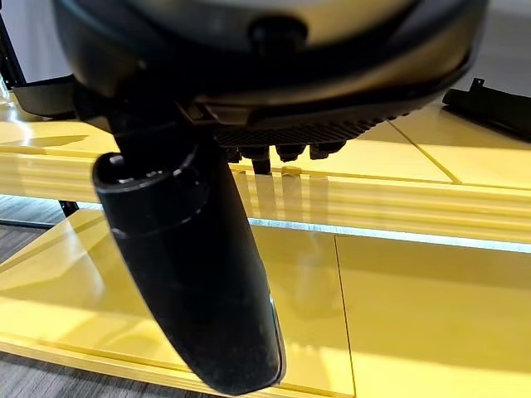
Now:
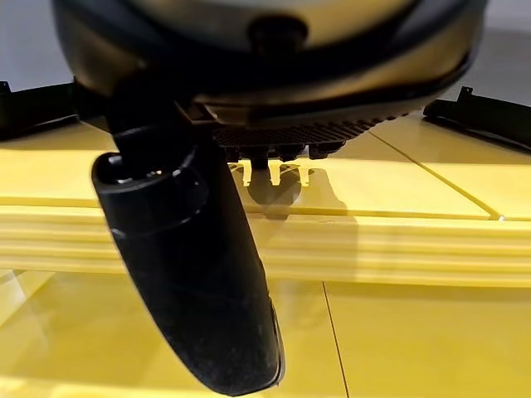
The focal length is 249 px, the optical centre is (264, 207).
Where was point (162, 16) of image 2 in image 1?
on the gripper
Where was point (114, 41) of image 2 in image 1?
on the gripper
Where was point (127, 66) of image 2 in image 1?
on the gripper
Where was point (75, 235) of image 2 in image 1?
hidden
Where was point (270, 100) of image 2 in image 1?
on the gripper
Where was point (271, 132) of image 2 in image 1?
on the gripper
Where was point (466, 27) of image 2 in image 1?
on the gripper
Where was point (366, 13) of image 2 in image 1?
on the gripper
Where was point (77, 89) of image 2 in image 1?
on the gripper
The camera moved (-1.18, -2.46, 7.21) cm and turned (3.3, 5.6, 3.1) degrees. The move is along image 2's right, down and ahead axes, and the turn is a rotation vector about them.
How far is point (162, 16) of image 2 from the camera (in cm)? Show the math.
In image 1: it moves with the camera, so can't triangulate
Estimated depth: about 4.5 cm
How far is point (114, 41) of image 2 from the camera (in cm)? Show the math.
In image 1: it moves with the camera, so can't triangulate
Estimated depth: about 4.8 cm
